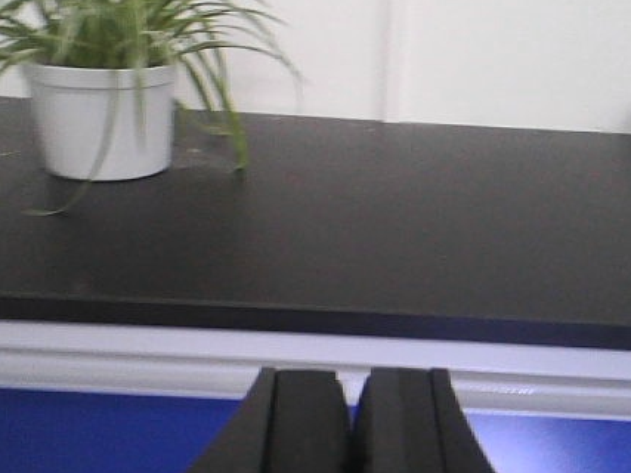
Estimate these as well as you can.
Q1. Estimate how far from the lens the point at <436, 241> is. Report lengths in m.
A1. Approximately 0.711 m

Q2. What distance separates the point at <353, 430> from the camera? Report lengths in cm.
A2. Approximately 10.5 cm

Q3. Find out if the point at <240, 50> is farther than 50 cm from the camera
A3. Yes

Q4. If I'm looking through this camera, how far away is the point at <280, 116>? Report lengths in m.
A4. Approximately 1.223 m

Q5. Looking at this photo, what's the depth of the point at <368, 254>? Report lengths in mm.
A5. Approximately 678 mm

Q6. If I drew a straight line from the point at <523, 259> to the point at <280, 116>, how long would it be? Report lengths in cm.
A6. Approximately 64.2 cm

